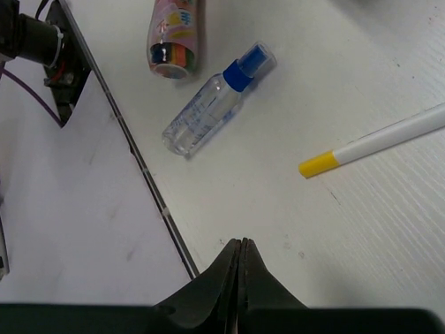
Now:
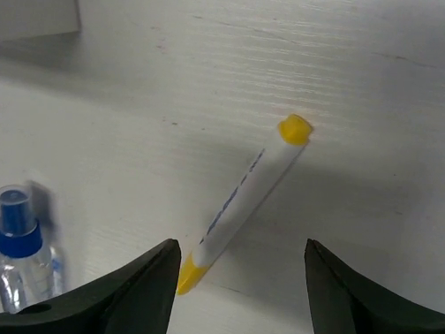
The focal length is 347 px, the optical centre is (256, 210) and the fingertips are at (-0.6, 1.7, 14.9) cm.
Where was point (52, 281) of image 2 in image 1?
[215, 125]
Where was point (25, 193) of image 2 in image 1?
[267, 55]
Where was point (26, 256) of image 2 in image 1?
[231, 89]
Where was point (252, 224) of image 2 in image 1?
[391, 152]
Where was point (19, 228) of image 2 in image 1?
[247, 69]
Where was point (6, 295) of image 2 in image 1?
[194, 104]
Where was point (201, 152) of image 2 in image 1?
[398, 90]
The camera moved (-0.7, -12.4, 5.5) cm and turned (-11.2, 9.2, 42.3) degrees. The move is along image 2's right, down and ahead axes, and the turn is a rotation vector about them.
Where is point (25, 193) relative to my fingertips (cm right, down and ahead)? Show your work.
Match in image 1: (267, 55)
Lens distortion: small
Without the rotation = (267, 55) rotated by (11.2, -9.2, -42.3) degrees = (64, 24)
Disparity in y = 24 - 193 = -169 px
Pixels from centre = 24 - 210 = -186 px
Depth = (focal length * move down - pixels from centre * move ahead) / disparity = (347 * (-12.4) - (-186) * 5.5) / (-169) = (-4302.8 - (-1023)) / (-169) = -3279.8 / (-169) = 19.4 cm
Right of the camera: about -13.1 cm
Down from the camera: about -1.0 cm
From the fingertips = (right, down, depth) - fingertips = (-13.1, -1.0, 19.4) - (-0.6, 1.7, 14.9) = (-12.5, -2.7, 4.5) cm
Is that point where the fingertips would close? no
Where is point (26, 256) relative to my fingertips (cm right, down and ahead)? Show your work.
Match in image 1: (231, 89)
Lens distortion: small
Without the rotation = (231, 89) rotated by (11.2, -9.2, -42.3) degrees = (62, 83)
Disparity in y = 83 - 256 = -173 px
Pixels from centre = 83 - 210 = -127 px
Depth = (focal length * move down - pixels from centre * move ahead) / disparity = (347 * (-12.4) - (-127) * 5.5) / (-173) = (-4302.8 - (-698.5)) / (-173) = -3604.3 / (-173) = 20.8 cm
Right of the camera: about -14.0 cm
Down from the camera: about 2.8 cm
From the fingertips = (right, down, depth) - fingertips = (-14.0, 2.8, 20.8) - (-0.6, 1.7, 14.9) = (-13.4, 1.1, 5.9) cm
Is that point where the fingertips would close? no
